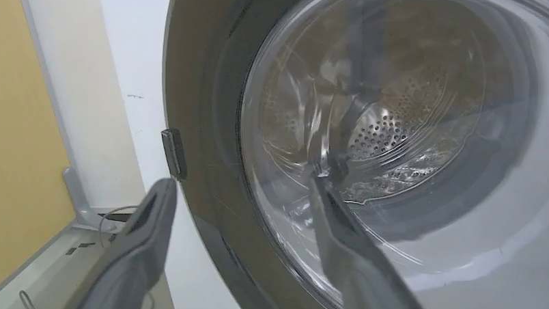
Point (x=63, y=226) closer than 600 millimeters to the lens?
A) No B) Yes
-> A) No
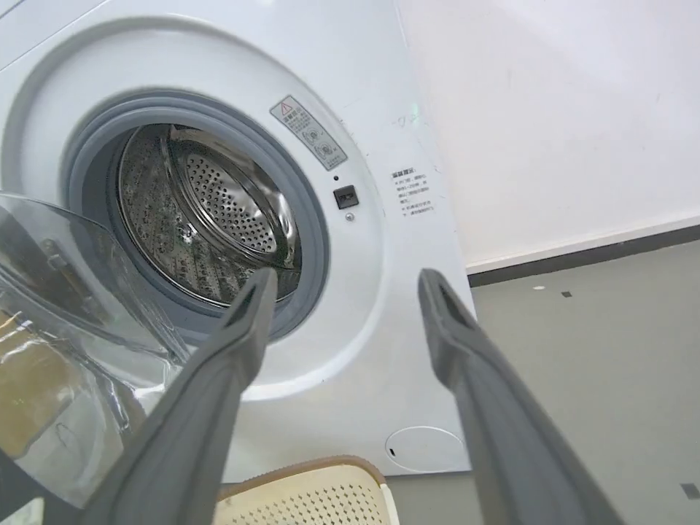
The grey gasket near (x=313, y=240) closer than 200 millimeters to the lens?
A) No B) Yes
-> A) No
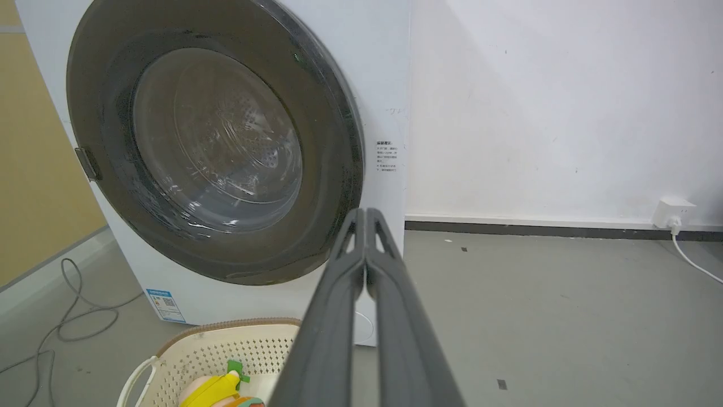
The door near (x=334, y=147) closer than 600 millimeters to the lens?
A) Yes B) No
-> A) Yes
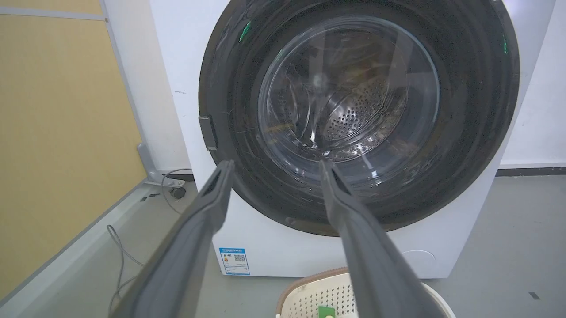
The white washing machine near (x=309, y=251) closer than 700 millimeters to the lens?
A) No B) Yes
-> B) Yes
